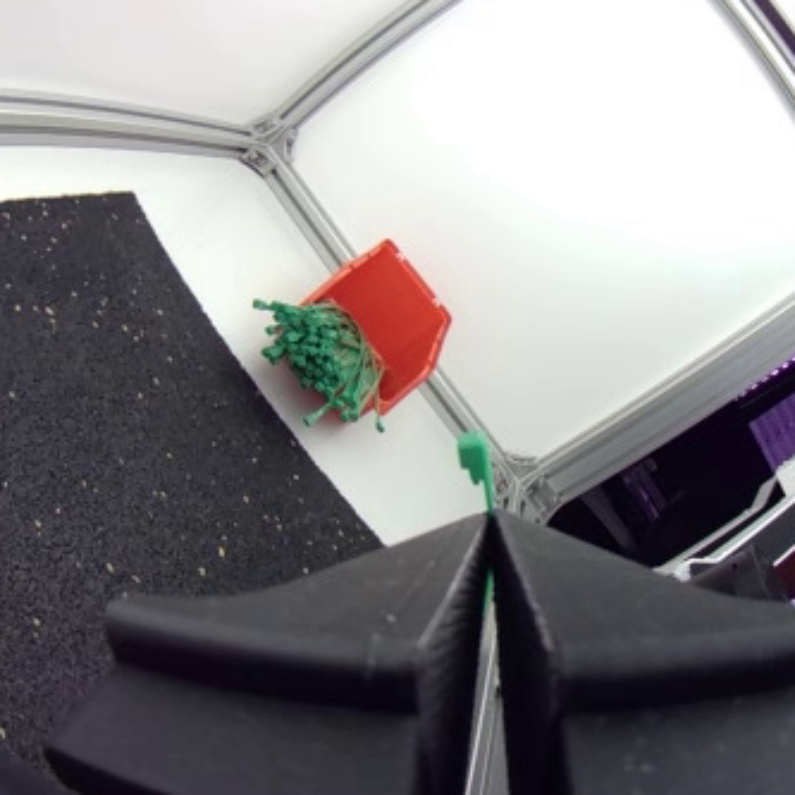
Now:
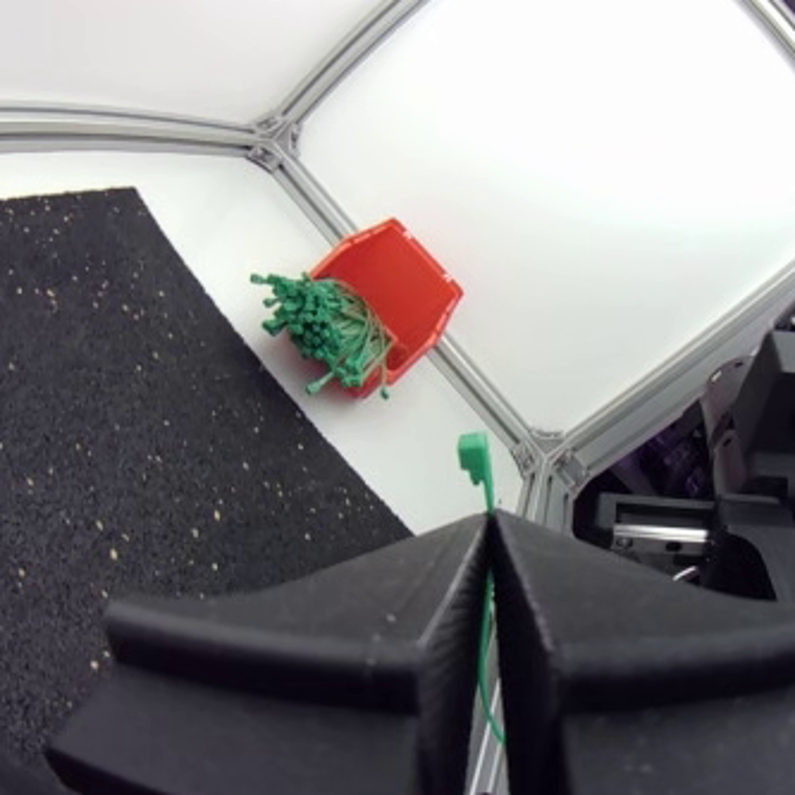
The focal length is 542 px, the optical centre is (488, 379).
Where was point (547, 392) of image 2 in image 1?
[525, 419]
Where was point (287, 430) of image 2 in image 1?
[283, 460]
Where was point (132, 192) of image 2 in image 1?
[130, 197]
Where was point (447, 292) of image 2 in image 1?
[436, 318]
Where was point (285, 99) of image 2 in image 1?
[284, 102]
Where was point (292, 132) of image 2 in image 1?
[288, 137]
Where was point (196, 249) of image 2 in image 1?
[192, 262]
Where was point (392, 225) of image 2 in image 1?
[387, 246]
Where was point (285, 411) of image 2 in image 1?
[280, 440]
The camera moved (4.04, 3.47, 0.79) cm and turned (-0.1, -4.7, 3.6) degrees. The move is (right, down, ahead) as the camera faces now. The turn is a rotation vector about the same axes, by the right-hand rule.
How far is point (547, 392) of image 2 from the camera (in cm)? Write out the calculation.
Same point in image 1: (525, 419)
Lens distortion: small
Without the rotation = (525, 419) rotated by (0.1, 4.7, -3.6) degrees = (572, 415)
Shift in x = 572 - 547 = 25 px
Pixels from centre = 572 - 488 = 84 px
Depth = (focal length * move right - pixels from centre * move ahead) / shift = (542 * 4.04 - 84 * 0.79) / 25 = (2189.68 - 66.36) / 25 = 2123.32 / 25 = 84.9 cm
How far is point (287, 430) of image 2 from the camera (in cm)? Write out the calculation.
Same point in image 1: (283, 460)
Lens distortion: too large to triangulate
Depth by eye: about 45.7 cm
